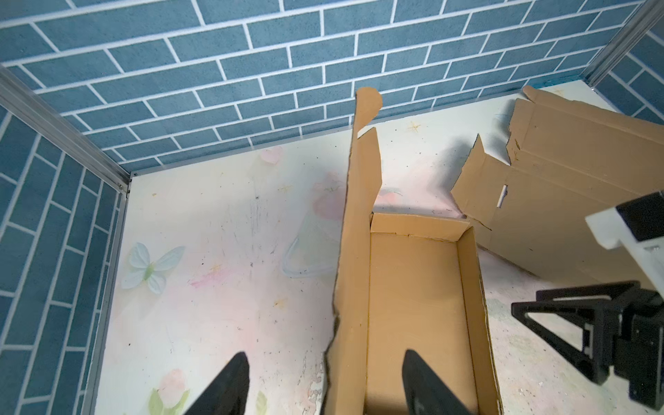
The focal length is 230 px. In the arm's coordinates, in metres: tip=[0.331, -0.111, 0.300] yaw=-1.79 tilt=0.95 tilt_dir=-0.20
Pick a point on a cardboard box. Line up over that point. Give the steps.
Cardboard box: pixel (409, 291)
Spot straight below the gripper: (324, 360)
Offset right in the picture ~ 0.143 m
Offset up in the picture ~ 0.093 m
Picture right, in the arm's axes = (cos(yaw), sin(yaw)) = (cos(-1.79), sin(-1.79)) = (-0.217, -0.976)
Picture up, in the arm's axes = (-sin(yaw), cos(yaw)) = (0.976, -0.217)
Move = offset right * picture right + offset up * picture up = 0.143 * (-0.217, -0.976) + 0.093 * (0.976, -0.217) = (0.060, -0.160) m
Goal = tip + move = (0.331, -0.111) + (0.060, -0.160) = (0.391, -0.271) m
Length of the move = sqrt(0.060**2 + (-0.160)**2) = 0.171 m
Lined up before the move (within 0.02 m)? 0.171 >= 0.02, so no
